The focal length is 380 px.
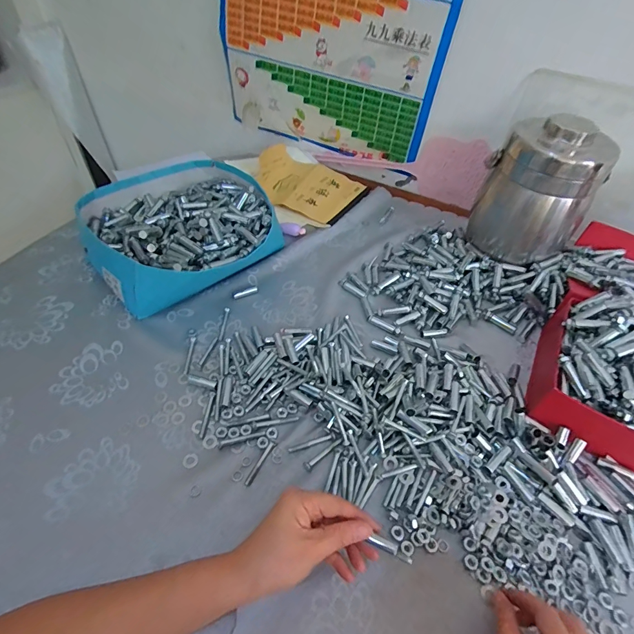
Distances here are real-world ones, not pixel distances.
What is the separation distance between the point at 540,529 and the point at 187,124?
1.512 metres

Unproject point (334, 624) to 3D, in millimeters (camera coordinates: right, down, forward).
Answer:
(16, 273, 333)

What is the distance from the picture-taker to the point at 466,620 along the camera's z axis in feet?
1.126

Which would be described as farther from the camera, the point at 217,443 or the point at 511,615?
the point at 217,443

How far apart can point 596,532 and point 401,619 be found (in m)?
0.223

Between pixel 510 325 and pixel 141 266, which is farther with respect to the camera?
pixel 510 325

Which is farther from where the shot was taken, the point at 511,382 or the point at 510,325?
the point at 510,325

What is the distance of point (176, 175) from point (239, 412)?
0.460m

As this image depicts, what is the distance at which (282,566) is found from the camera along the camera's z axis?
303 millimetres

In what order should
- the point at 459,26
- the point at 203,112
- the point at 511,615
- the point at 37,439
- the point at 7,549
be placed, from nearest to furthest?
the point at 511,615, the point at 7,549, the point at 37,439, the point at 459,26, the point at 203,112

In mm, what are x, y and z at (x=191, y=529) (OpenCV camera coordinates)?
(-125, 211, 374)

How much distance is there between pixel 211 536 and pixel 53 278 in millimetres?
473

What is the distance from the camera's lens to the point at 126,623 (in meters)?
0.277

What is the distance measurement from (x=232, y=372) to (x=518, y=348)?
41.7cm

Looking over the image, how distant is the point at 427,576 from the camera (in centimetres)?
36.2

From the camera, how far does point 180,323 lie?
54.7 cm

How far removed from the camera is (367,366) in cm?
50.8

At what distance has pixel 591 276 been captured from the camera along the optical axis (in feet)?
1.877

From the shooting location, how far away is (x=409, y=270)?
629 millimetres

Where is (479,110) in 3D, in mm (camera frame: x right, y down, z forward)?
(301, -383, 698)

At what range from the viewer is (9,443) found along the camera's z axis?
421 millimetres

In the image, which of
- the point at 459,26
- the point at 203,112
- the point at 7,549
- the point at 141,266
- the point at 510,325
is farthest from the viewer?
the point at 203,112

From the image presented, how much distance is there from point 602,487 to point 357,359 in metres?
0.299
